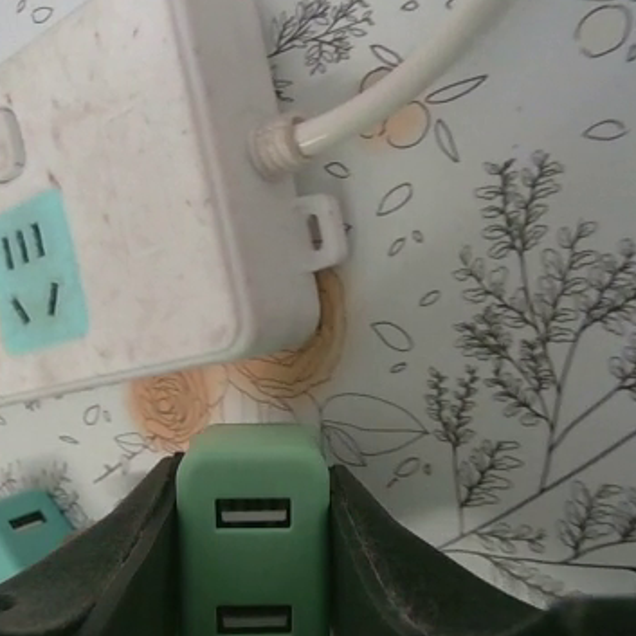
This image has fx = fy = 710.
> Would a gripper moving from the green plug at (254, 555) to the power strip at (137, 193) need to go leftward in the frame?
yes
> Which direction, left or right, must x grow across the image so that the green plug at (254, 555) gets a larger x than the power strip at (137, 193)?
right
